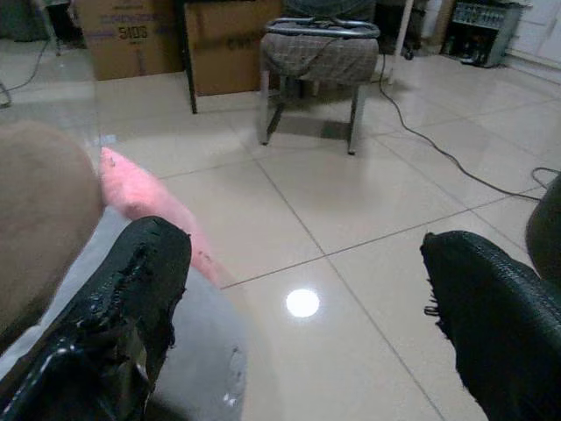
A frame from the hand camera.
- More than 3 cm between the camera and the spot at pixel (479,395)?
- Yes.
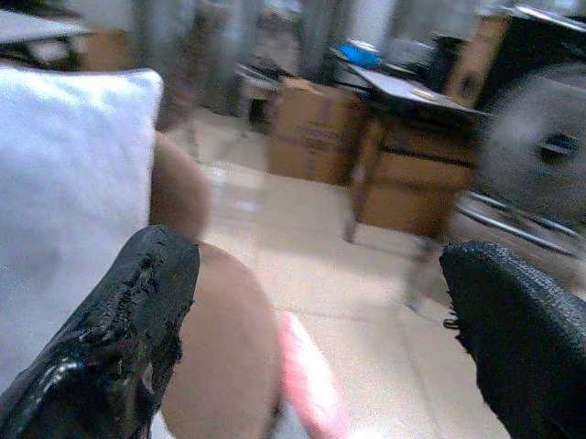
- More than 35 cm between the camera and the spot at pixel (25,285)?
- No.
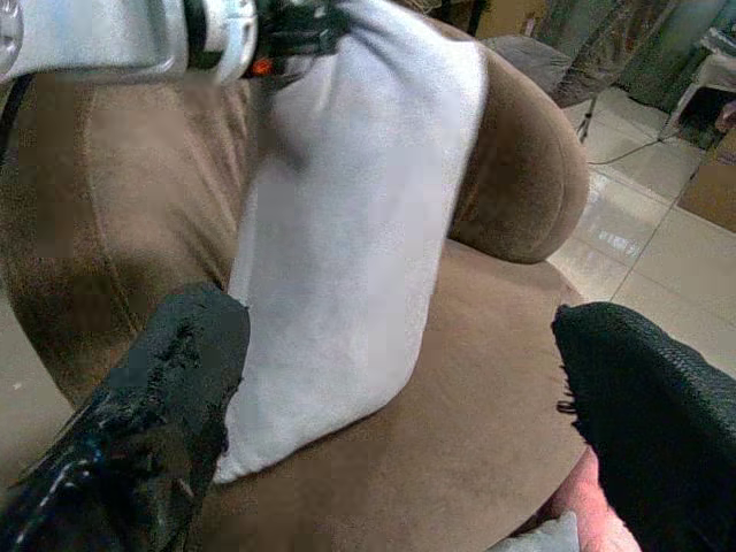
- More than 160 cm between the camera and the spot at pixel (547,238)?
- No.
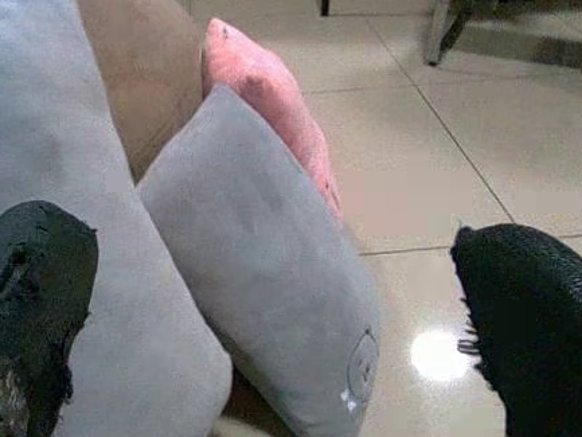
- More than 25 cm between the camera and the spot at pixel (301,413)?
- Yes.
